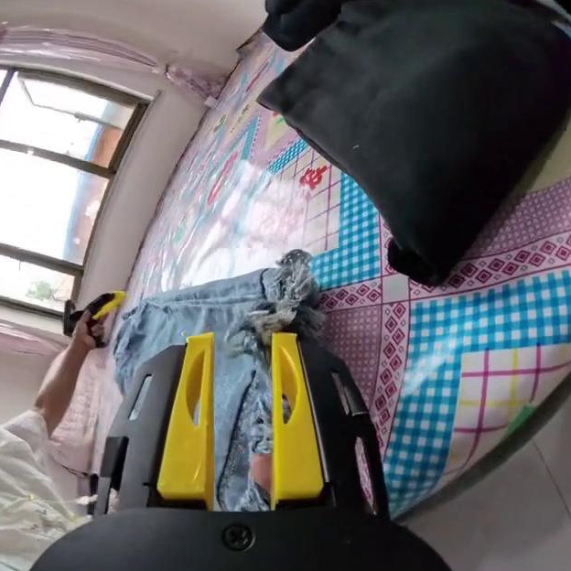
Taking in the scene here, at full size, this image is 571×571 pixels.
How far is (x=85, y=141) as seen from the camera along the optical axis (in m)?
1.39

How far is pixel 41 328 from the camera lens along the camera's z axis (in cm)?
162.7

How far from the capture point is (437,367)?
11.6cm

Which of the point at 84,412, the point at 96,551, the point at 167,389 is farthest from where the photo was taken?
the point at 84,412

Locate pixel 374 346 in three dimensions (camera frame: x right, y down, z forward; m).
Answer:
(0.054, 0.034, 0.148)

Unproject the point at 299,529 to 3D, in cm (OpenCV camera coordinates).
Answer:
(0.5, 4.8, 3.7)

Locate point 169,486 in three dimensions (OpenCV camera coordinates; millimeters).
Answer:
(-28, 50, 47)

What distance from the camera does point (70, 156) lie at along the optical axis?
1365 millimetres

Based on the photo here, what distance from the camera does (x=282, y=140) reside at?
35.8 centimetres

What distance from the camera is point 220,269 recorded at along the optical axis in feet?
1.19

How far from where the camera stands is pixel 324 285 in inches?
7.72

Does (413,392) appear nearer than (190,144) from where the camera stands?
Yes

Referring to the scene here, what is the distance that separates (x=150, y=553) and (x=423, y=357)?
0.14m

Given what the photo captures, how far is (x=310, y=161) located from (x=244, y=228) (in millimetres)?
125

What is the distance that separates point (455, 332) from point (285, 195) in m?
0.23

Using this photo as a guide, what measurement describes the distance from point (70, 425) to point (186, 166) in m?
1.87

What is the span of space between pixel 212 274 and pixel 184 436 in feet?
1.10

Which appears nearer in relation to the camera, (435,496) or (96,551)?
(96,551)

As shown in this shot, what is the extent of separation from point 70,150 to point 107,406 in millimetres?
1814

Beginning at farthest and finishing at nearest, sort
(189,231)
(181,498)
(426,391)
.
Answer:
(189,231) > (426,391) > (181,498)

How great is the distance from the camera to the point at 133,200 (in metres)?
1.59

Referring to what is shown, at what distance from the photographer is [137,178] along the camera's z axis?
5.052 ft

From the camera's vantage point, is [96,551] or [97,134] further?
[97,134]
